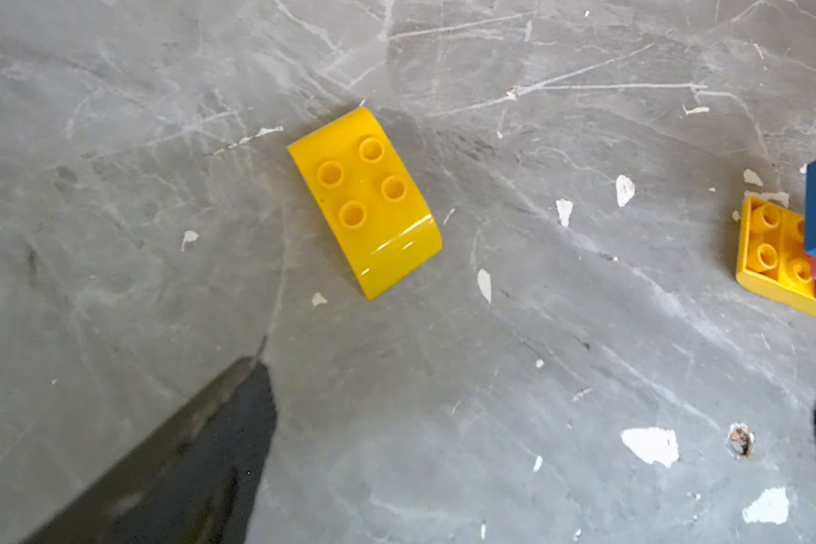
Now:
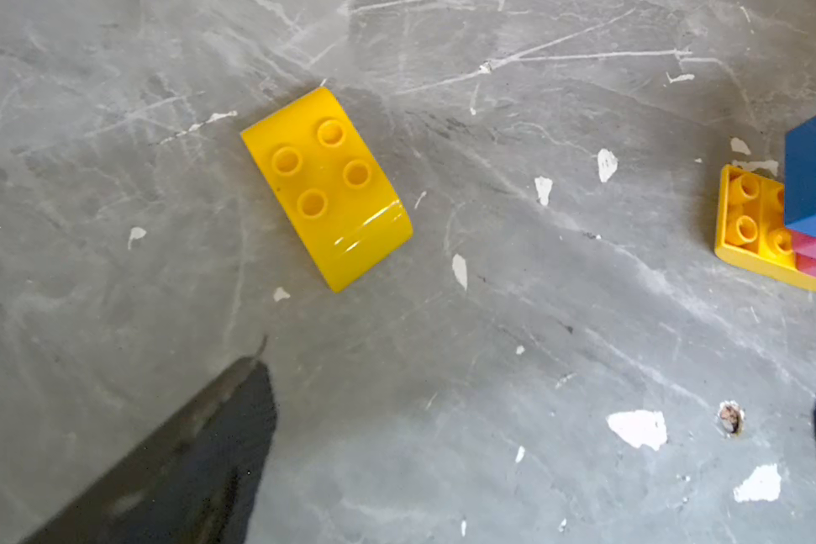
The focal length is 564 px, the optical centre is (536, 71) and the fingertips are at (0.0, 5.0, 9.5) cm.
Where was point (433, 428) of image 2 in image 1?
[456, 433]
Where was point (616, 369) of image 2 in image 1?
[630, 387]
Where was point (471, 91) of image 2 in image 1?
[498, 115]
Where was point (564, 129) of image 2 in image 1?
[584, 154]
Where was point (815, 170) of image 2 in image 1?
out of view
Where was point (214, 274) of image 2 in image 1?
[258, 278]
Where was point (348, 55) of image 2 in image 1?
[385, 78]
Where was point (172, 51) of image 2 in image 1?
[226, 69]
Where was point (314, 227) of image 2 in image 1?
[353, 237]
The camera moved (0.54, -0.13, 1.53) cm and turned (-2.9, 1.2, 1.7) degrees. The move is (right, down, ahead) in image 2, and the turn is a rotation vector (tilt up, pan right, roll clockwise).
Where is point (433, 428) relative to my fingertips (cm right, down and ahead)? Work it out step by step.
Same point in image 1: (456, 433)
Lens distortion: small
With the camera's turn undone = (456, 433) rotated by (2.9, -1.2, -1.7) degrees = (457, 397)
Parallax in y = 397 - 428 = -31 px
Pixels from centre = 397 - 71 = 326 px
Depth = (focal length · move down - pixels from centre · move ahead) / parallax = (564 · (-0.13) - 326 · 1.53) / (-31) = (-73.32 - 498.78) / (-31) = -572.1 / (-31) = 18.5 cm
Right of the camera ≈ -3.4 cm
Down from the camera ≈ 11.0 cm
Offset = (right, down, depth) - fingertips = (-3.4, 11.0, 18.5) - (0.0, 5.0, 9.5) = (-3.4, 6.0, 9.0) cm
Is that point where the fingertips would close? no
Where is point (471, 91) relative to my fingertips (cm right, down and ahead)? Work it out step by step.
Same point in image 1: (498, 115)
Lens distortion: small
With the camera's turn undone = (498, 115) rotated by (2.9, -1.2, -1.7) degrees = (487, 88)
Parallax in x = 487 - 471 = 16 px
Pixels from centre = 487 - 536 = -49 px
Depth = (focal length · move right - pixels from centre · move ahead) / parallax = (564 · 0.54 - (-49) · 1.53) / 16 = (304.56 - (-74.97)) / 16 = 379.53 / 16 = 23.7 cm
Right of the camera = (x - centre x) · depth / focal length = (471 - 536) · 23.7 / 564 = -2.7 cm
Down from the camera = (y - centre y) · depth / focal length = (91 - 71) · 23.7 / 564 = 0.8 cm
Offset = (right, down, depth) - fingertips = (-2.7, 0.8, 23.7) - (0.0, 5.0, 9.5) = (-2.7, -4.2, 14.2) cm
Is that point where the fingertips would close? no
